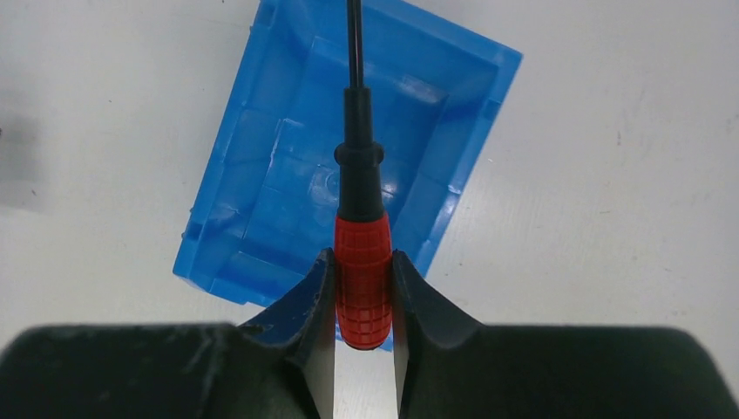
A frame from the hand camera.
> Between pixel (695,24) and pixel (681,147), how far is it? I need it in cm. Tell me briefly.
I'd say 10.8 centimeters.
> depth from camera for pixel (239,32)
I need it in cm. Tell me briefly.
It's 32.8 centimeters away.
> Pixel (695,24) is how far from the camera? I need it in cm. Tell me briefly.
It's about 33.1 centimeters away.
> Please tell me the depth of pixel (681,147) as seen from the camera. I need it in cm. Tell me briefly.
It's roughly 34.7 centimeters from the lens.
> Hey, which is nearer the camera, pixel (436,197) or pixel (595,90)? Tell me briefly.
Pixel (436,197).
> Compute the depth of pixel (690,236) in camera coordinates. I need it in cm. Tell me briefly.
Looks like 36.2 centimeters.
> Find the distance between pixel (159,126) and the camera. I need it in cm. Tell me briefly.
I'd say 33.8 centimeters.
